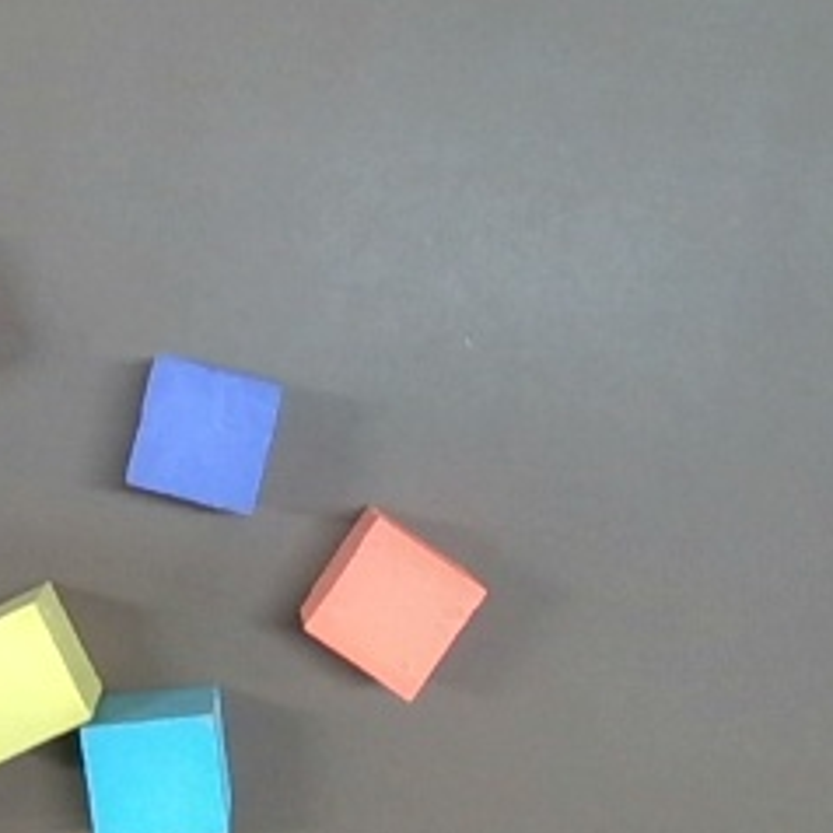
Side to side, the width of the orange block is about 6.5 centimeters.
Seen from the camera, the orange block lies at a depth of 60.5 centimeters.
